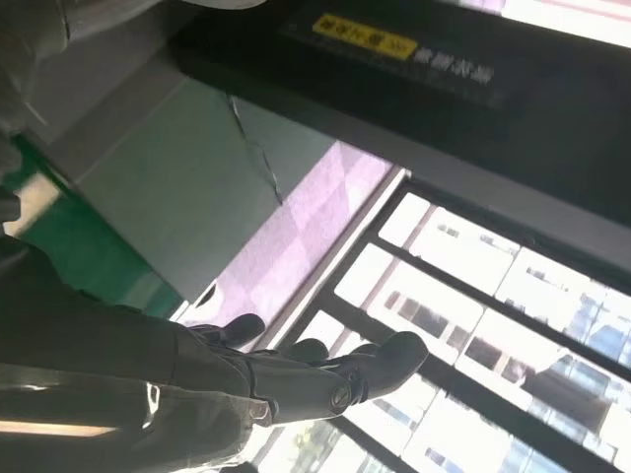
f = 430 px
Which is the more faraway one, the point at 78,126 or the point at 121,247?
the point at 121,247
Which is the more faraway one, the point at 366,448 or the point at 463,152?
the point at 366,448
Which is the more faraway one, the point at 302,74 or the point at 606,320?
the point at 606,320
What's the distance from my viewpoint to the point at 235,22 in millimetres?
about 359 millimeters
